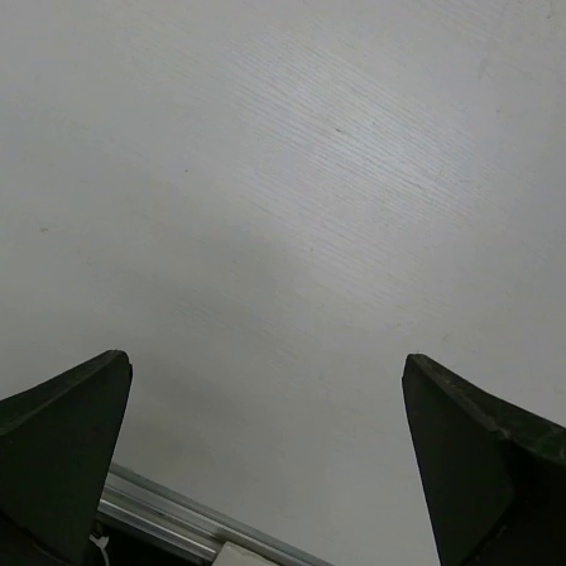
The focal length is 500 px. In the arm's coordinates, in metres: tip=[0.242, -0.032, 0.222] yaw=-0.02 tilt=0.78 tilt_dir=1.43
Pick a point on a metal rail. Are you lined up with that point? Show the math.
Metal rail: pixel (168, 517)
Spot straight below the gripper: (243, 298)
Error right in the picture ≈ -0.060 m
Error up in the picture ≈ -0.170 m
Picture right, in the arm's axes = (cos(yaw), sin(yaw)) = (cos(-0.02), sin(-0.02)) = (1.000, -0.020)
Picture up, in the arm's axes = (-sin(yaw), cos(yaw)) = (0.020, 1.000)
Move = error right × picture right + error up × picture up = -0.060 × (1.000, -0.020) + (-0.170) × (0.020, 1.000) = (-0.063, -0.169) m
New position = tip + move = (0.242, -0.032) + (-0.063, -0.169) = (0.179, -0.201) m
Length of the move = √((-0.063)² + (-0.169)²) = 0.180 m
Lined up (within 0.02 m)? 0.180 ≥ 0.02, so no
